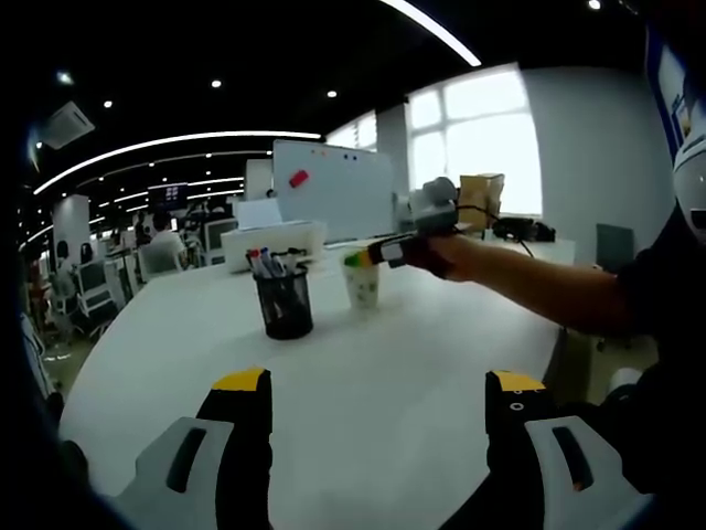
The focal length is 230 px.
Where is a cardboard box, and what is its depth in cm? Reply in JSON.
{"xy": [481, 190], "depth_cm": 146.7}
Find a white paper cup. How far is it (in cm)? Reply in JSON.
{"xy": [361, 278], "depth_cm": 39.2}
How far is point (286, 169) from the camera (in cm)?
112.8
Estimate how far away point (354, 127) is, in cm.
375.2
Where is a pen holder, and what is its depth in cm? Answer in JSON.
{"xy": [285, 306], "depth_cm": 31.6}
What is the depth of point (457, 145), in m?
2.36
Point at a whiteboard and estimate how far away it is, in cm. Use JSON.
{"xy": [346, 190], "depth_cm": 140.2}
